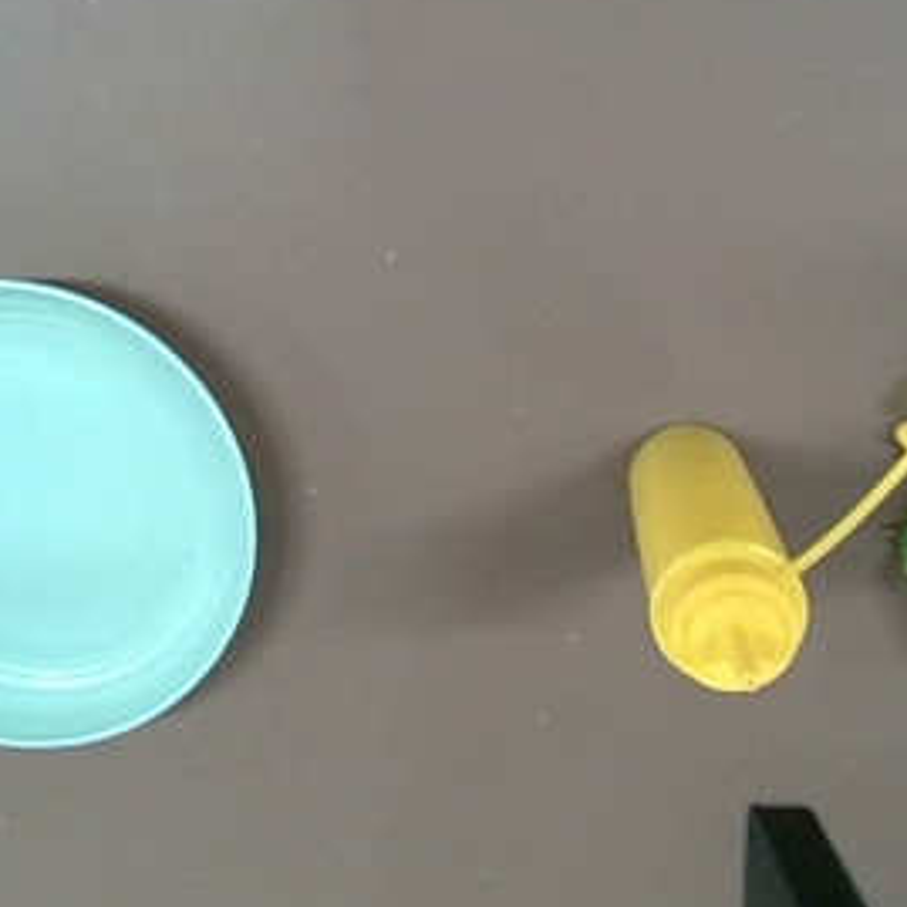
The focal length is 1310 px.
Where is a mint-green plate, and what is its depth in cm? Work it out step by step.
Pixel: (15, 507)
Endpoints: (15, 281), (15, 743)
Apparent size = 743 - 281 = 462 px
Real size ≈ 19.7 cm
Distance = focal length · real size / apparent size = 1310 · 19.7 / 462 = 55.9 cm
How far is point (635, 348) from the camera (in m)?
0.52
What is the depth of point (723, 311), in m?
0.51
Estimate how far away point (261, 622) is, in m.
0.55
